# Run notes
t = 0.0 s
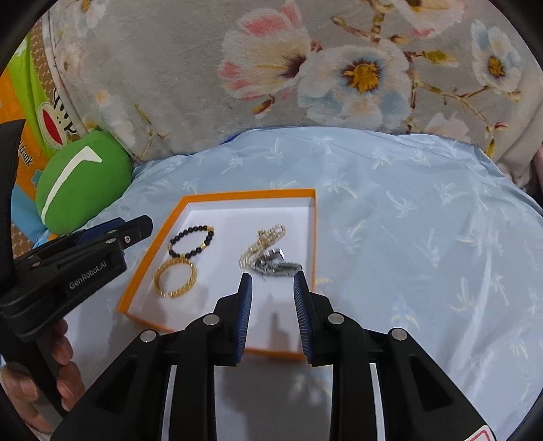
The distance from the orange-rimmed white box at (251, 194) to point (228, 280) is 12.8 centimetres.
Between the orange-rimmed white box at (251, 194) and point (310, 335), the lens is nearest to point (310, 335).
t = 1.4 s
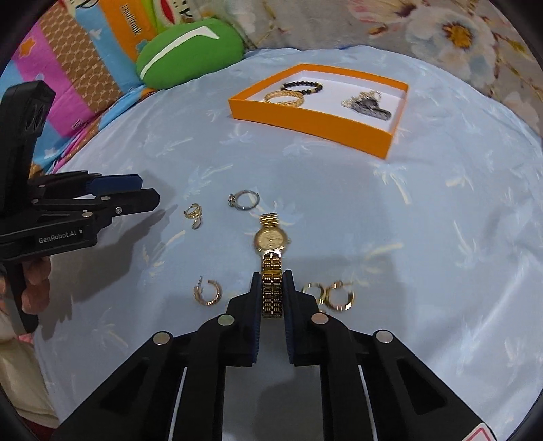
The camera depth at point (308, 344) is 6.9 centimetres.
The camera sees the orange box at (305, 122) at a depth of 20.4 centimetres.
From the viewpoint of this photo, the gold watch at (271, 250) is 14.0 centimetres away.
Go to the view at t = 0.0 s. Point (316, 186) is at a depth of 30.8 centimetres.
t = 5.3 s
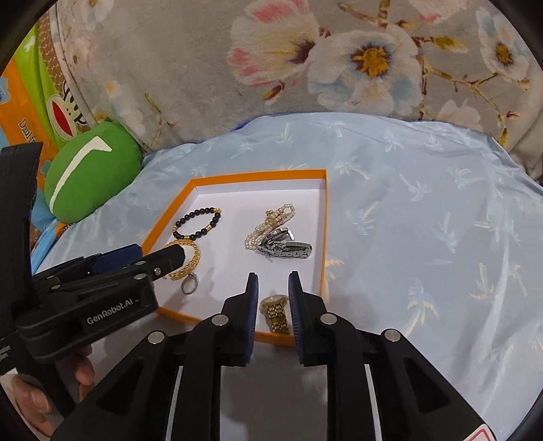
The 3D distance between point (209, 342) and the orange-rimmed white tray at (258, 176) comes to 25.0 centimetres.
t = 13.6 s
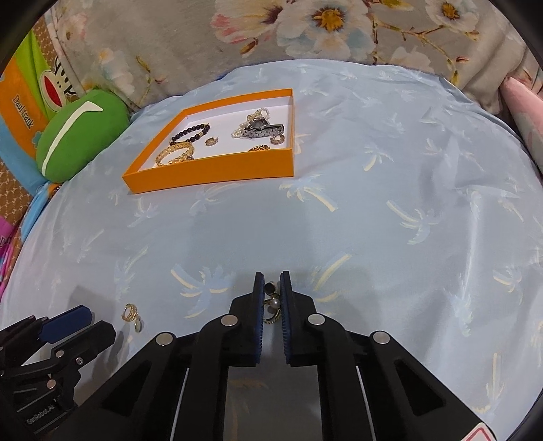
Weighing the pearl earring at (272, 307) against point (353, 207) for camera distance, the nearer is the pearl earring at (272, 307).
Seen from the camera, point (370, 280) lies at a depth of 12.1 centimetres.
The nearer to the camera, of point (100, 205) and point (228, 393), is point (228, 393).
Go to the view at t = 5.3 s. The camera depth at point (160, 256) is 13.5 centimetres.
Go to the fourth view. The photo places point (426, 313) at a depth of 9.6 centimetres.
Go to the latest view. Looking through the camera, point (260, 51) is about 36.9 centimetres away.
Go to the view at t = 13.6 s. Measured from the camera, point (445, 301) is 9.6 centimetres away.
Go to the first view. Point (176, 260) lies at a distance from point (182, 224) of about 7.5 centimetres.
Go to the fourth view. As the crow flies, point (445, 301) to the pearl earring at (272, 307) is 11.4 centimetres.
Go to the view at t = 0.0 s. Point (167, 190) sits 38.0 centimetres from the camera.
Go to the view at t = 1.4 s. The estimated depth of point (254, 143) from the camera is 21.9 centimetres.
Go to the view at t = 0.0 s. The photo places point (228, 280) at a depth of 23.1 centimetres.
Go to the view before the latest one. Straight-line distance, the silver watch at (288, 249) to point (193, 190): 19.9 centimetres.
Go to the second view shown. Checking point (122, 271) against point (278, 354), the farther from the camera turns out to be point (122, 271).
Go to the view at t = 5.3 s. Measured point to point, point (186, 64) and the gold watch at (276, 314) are 46.2 centimetres apart.
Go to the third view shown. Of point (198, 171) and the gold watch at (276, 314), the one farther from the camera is point (198, 171).
